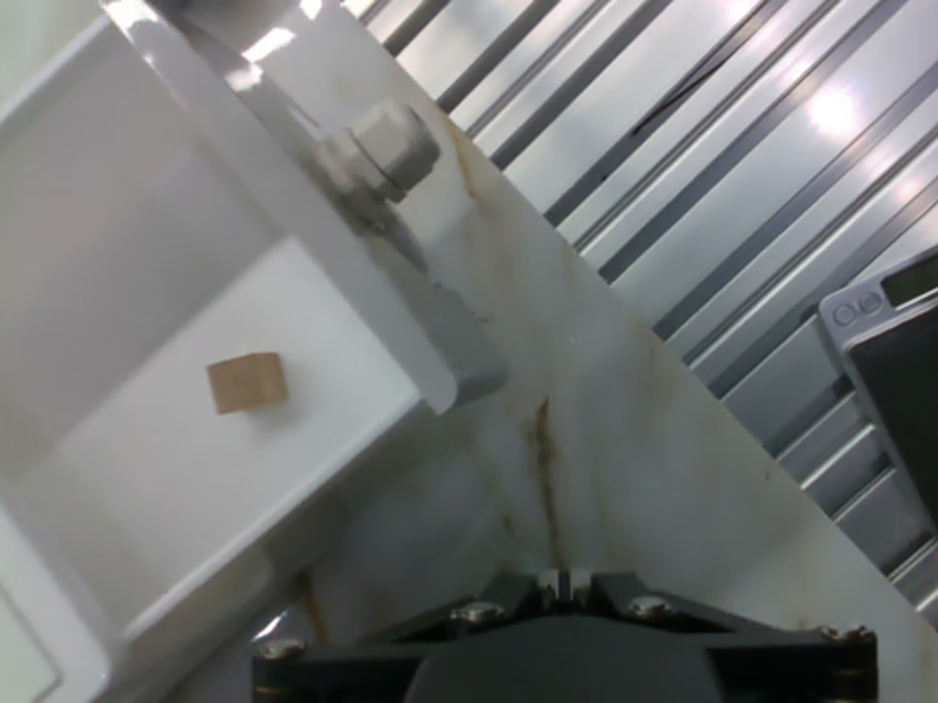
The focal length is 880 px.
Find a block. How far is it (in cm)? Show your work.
Pixel: (247, 377)
Edges: (241, 358), (253, 407)
Size in pixels = sqrt((253 - 241)^2 + (407 - 358)^2) = 50 px
True size ≈ 1.9 cm
Depth = focal length * true size / size in pixels = 880 * 1.9 / 50 = 33.4 cm
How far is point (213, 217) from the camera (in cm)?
35.2
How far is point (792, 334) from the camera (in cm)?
43.6
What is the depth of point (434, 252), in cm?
45.3
